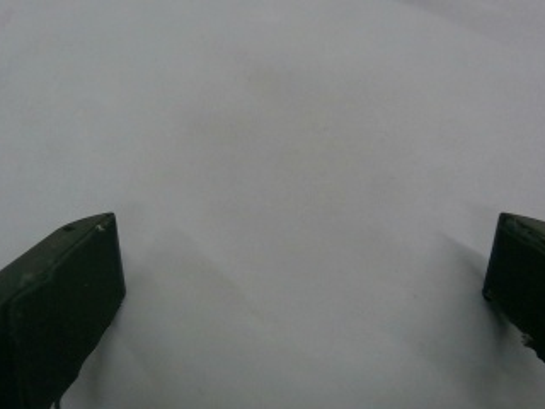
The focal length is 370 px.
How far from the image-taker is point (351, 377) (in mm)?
88

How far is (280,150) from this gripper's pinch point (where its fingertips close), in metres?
0.024

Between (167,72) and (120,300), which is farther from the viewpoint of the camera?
(167,72)

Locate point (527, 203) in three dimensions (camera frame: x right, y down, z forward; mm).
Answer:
(74, 0, 108)

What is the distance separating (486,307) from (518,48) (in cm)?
9.9

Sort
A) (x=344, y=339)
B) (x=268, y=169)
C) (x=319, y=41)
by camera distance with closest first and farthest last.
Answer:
(x=344, y=339)
(x=268, y=169)
(x=319, y=41)

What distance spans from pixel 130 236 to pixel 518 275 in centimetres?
9.4

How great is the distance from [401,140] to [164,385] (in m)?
0.096

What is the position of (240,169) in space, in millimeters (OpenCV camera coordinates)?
(-10, -11, 112)

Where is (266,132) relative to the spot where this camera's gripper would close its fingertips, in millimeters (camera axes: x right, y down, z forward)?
(-10, -30, 6)

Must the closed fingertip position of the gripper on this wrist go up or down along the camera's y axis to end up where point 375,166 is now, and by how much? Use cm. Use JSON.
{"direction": "up", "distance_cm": 1.8}

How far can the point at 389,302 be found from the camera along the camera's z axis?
0.095 meters

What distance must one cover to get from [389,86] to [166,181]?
81 mm

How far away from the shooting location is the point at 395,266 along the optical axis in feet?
0.326

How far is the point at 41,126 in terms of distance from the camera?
119mm

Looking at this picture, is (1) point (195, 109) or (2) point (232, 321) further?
(1) point (195, 109)

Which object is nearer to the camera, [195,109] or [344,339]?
[344,339]

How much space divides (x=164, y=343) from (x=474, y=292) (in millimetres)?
80

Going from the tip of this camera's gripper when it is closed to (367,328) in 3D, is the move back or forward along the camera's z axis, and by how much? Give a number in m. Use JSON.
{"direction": "back", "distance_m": 0.020}

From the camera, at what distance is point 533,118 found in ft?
0.396

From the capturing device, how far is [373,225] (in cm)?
10.5

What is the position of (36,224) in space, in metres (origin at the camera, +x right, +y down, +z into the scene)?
(-0.067, 0.006, 0.105)

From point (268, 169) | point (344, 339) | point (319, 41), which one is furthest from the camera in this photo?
point (319, 41)

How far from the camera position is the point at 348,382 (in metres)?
0.087

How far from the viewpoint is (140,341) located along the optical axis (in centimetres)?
9.1

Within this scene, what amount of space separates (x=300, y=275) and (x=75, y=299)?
0.176 ft

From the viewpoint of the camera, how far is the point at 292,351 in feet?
0.296
